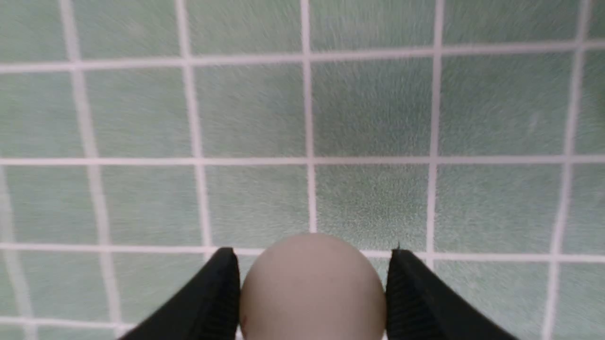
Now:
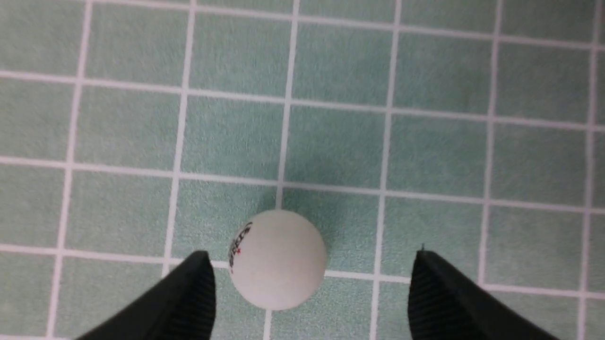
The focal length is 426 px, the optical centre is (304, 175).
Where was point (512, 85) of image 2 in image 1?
out of view
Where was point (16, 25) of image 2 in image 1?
out of view
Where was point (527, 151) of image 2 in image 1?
out of view
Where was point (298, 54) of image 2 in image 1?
out of view
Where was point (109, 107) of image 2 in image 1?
out of view
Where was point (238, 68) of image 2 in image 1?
out of view
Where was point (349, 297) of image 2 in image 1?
out of view
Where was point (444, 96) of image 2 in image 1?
out of view
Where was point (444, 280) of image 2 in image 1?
on the gripper
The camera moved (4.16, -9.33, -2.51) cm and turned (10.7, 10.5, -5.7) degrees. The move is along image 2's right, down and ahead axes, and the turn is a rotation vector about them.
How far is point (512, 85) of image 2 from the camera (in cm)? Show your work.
Same point in image 1: out of view, so can't triangulate
Depth: about 20.5 cm
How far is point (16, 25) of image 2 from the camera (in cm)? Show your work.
Same point in image 1: out of view, so can't triangulate
Depth: about 19.7 cm
